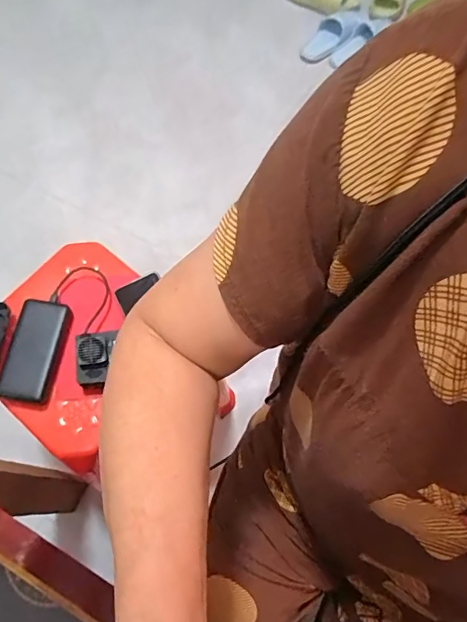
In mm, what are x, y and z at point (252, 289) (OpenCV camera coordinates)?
(10, -11, 255)

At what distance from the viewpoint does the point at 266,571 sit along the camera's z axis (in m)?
0.443

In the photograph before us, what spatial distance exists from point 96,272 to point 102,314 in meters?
0.079

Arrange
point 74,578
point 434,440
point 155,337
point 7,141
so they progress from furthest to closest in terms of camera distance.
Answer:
point 7,141
point 74,578
point 155,337
point 434,440

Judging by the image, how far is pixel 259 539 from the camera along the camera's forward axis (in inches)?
17.56

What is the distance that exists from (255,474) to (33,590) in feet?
0.877

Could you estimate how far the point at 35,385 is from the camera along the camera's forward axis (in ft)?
2.053

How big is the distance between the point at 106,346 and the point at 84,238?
0.737 metres

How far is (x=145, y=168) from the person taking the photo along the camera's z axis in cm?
148.7

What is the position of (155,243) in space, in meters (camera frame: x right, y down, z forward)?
(-0.224, -0.187, 1.277)

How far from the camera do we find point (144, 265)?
4.062 feet

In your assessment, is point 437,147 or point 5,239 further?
point 5,239

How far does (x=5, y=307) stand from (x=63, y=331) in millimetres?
101

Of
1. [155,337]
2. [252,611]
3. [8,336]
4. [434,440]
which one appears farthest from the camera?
[8,336]

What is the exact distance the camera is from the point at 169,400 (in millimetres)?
265

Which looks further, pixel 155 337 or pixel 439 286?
pixel 155 337

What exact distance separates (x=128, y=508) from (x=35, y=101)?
179.0 cm

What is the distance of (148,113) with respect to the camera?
5.262 feet

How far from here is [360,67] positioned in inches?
8.71

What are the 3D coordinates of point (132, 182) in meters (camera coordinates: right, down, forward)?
(-0.317, -0.396, 1.420)

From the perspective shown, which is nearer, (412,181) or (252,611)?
(412,181)

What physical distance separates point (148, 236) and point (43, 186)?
0.359m

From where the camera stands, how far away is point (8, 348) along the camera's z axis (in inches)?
25.39
